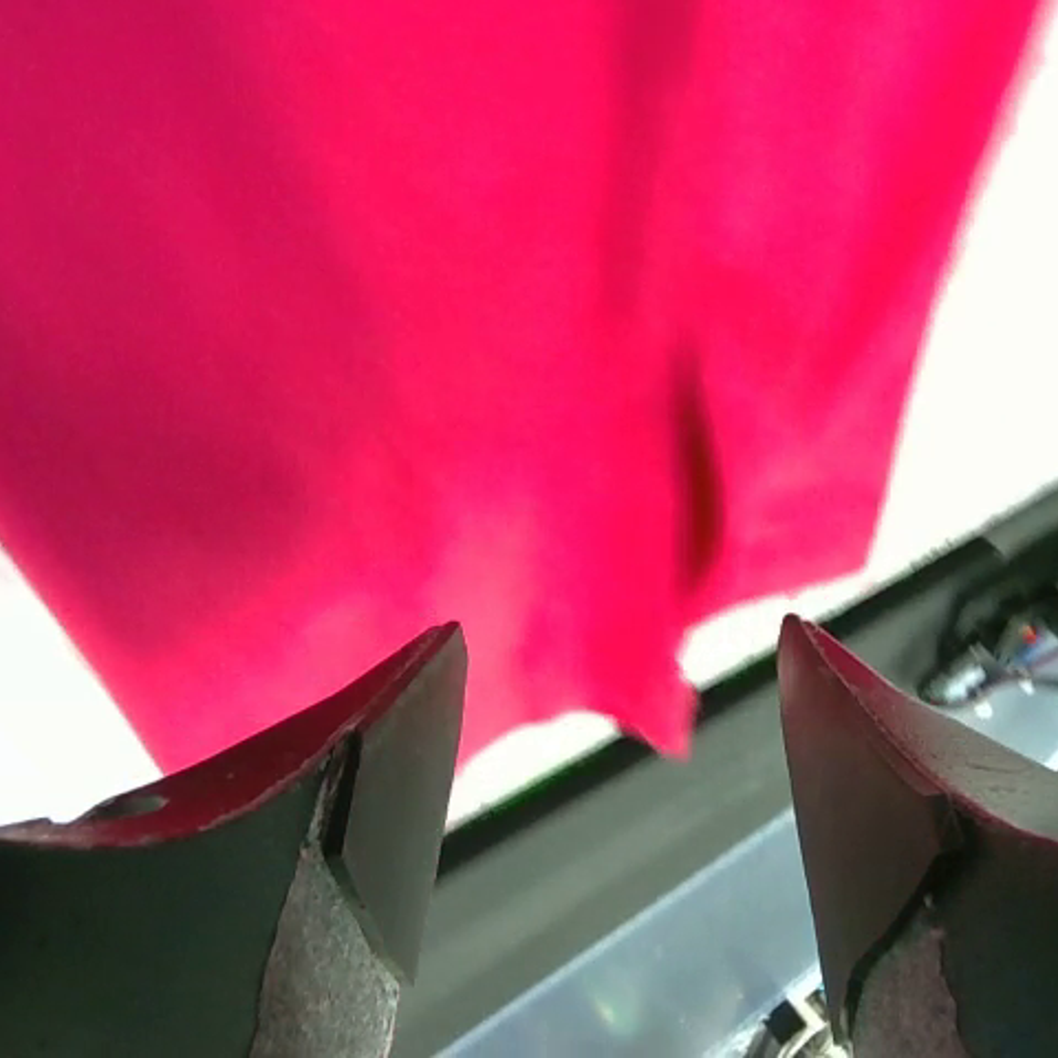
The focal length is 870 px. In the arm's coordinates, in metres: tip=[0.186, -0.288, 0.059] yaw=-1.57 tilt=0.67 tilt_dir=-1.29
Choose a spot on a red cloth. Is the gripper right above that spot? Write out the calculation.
Red cloth: at (340, 325)
Where the gripper would land: (488, 515)
Offset right in the image ≈ -0.021 m
Offset up in the image ≈ 0.049 m
Image right, in the arm's axes = (cos(yaw), sin(yaw)) = (cos(-1.57), sin(-1.57)) = (0.001, -1.000)
Image up, in the arm's axes = (-sin(yaw), cos(yaw)) = (1.000, 0.001)
Move = offset right × image right + offset up × image up = -0.021 × (0.001, -1.000) + 0.049 × (1.000, 0.001) = (0.049, 0.021) m
Goal = tip + move = (0.186, -0.288) + (0.049, 0.021) = (0.235, -0.267) m
Distance to move = √(0.049² + 0.021²) = 0.053 m
Lined up (within 0.02 m)? 0.053 ≥ 0.02, so no
